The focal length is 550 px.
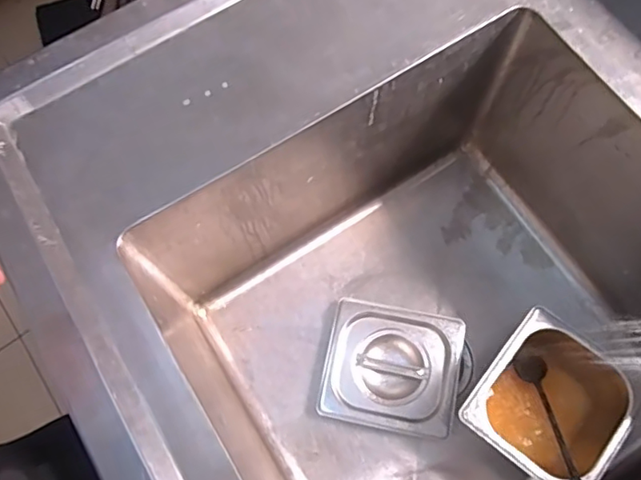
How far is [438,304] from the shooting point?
2.692 feet

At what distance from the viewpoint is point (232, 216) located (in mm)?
643

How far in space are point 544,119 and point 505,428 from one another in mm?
412

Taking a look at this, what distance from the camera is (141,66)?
60.2cm

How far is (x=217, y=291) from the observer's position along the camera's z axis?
0.810 m

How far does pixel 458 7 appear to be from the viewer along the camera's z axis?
0.604m

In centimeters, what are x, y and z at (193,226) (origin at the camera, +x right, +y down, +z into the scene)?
(-13.9, -1.4, 60.5)

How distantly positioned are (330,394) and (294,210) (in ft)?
0.843

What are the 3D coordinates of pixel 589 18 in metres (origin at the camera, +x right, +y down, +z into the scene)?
(0.290, -0.239, 0.600)

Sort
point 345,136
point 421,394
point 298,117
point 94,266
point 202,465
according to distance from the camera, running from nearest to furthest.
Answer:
point 202,465 → point 94,266 → point 298,117 → point 345,136 → point 421,394

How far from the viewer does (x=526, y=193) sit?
843 mm

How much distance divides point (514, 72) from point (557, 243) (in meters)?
0.283

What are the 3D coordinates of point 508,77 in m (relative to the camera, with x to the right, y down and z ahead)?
(0.239, -0.207, 0.706)

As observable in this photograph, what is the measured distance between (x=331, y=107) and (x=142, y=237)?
0.232 m

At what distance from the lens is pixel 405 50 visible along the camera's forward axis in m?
0.588

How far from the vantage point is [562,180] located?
753mm

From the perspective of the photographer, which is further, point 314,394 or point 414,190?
point 414,190

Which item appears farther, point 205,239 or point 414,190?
point 414,190

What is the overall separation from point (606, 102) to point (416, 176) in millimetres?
325

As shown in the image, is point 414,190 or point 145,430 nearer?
point 145,430

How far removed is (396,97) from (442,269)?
0.312m

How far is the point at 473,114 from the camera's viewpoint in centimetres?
79.7

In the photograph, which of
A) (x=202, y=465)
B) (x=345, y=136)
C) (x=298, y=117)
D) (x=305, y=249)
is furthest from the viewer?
(x=305, y=249)
